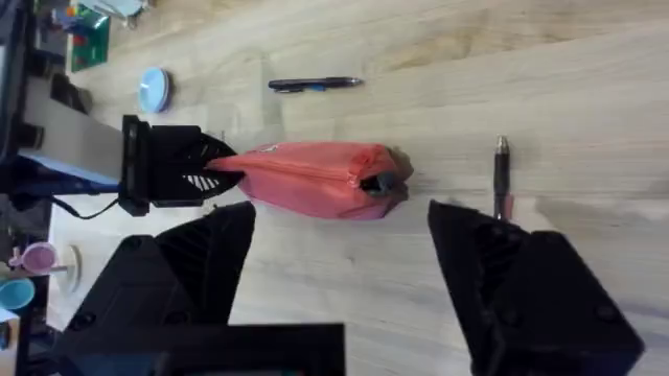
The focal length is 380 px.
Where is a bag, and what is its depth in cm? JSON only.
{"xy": [324, 179], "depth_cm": 36.7}
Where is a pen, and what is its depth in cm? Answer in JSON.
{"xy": [298, 85], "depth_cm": 49.0}
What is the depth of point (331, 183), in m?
0.363
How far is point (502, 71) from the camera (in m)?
0.359
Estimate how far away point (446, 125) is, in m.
0.386
